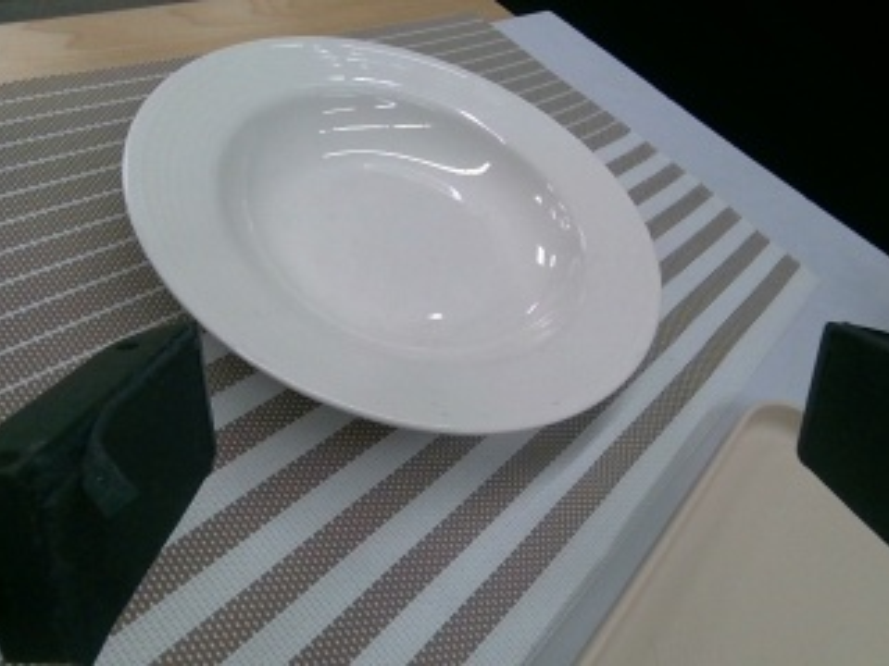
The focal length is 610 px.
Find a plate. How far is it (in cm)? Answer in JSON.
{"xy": [390, 231], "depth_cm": 26.7}
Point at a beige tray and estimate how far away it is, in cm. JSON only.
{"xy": [770, 584], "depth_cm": 22.0}
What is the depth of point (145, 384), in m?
0.07
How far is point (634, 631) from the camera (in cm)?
19.2
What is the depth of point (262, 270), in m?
0.21
